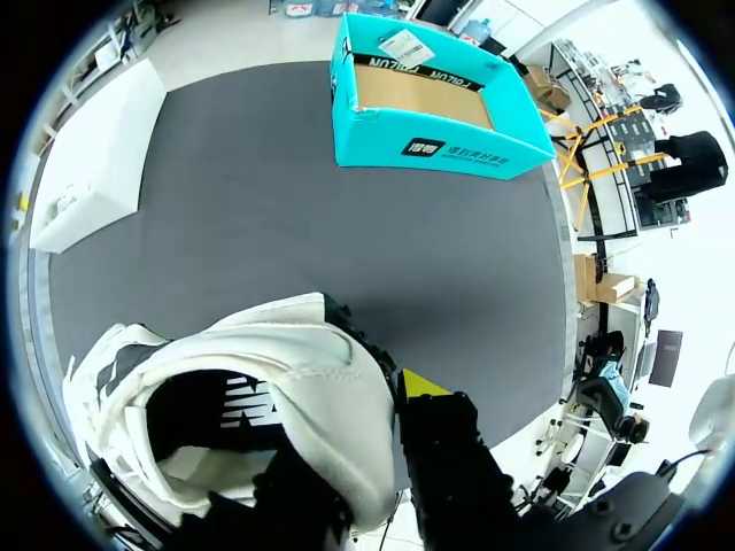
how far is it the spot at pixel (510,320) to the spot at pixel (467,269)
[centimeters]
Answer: 16.9
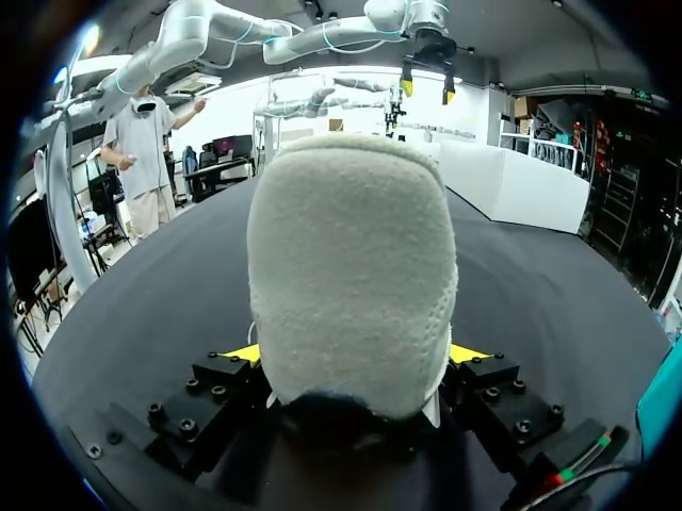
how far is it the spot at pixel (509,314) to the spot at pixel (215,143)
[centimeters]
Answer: 541.8
